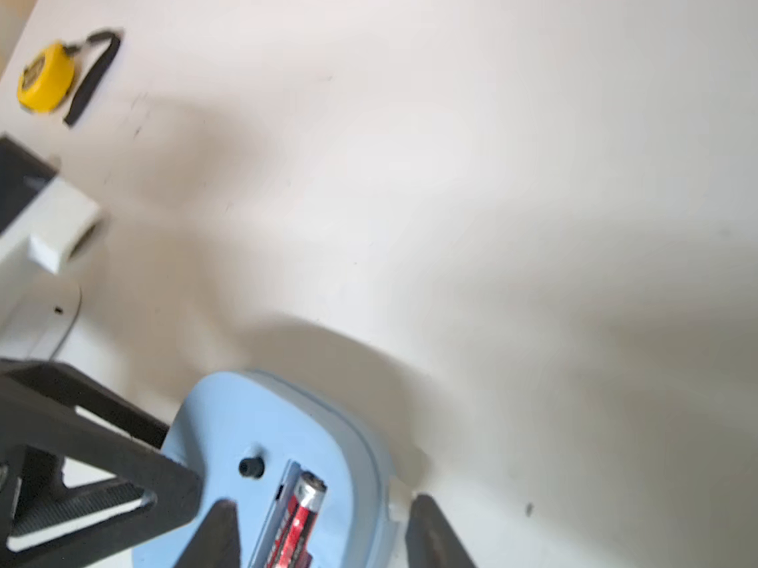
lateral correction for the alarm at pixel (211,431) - Left.
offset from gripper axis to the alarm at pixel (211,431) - Left: 1.6 in, then down: 1.6 in.
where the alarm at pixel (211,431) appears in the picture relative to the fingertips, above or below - Above.
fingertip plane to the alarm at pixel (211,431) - 2.6 in.
